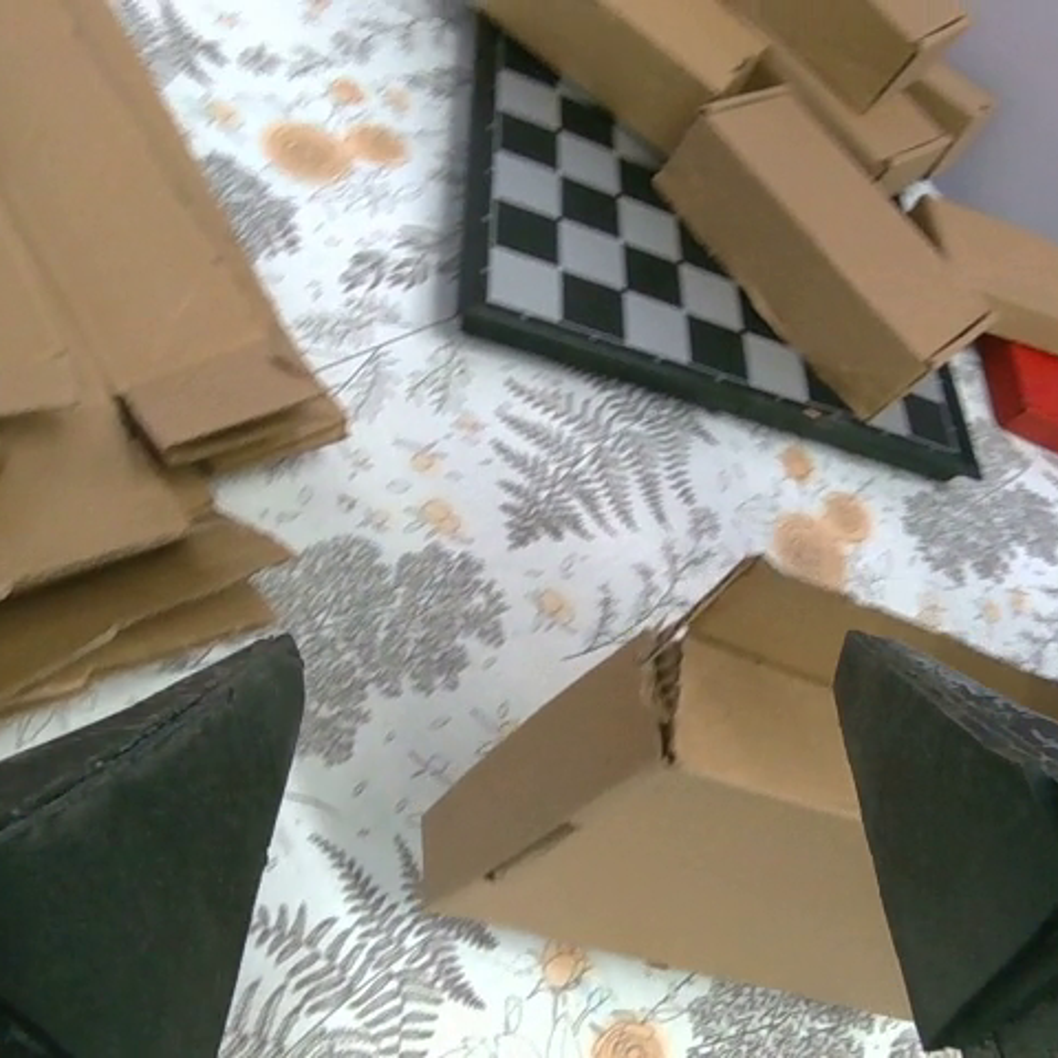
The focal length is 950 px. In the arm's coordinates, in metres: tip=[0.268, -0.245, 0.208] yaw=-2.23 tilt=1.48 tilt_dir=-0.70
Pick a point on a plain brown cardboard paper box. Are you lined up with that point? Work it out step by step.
Plain brown cardboard paper box: at (646, 836)
Spot straight below the gripper: (303, 915)
Gap right in the image ≈ 0.052 m
Gap up in the image ≈ -0.002 m
Image right, in the arm's axes = (cos(yaw), sin(yaw)) = (cos(-2.23), sin(-2.23)) = (-0.612, -0.790)
Image up, in the arm's axes = (-sin(yaw), cos(yaw)) = (0.790, -0.612)
Move = gap right × image right + gap up × image up = 0.052 × (-0.612, -0.790) + (-0.002) × (0.790, -0.612) = (-0.033, -0.040) m
Goal = tip + move = (0.268, -0.245) + (-0.033, -0.040) = (0.235, -0.285) m
Distance to move = √((-0.033)² + (-0.040)²) = 0.052 m
Lined up (within 0.02 m)? 0.052 ≥ 0.02, so no
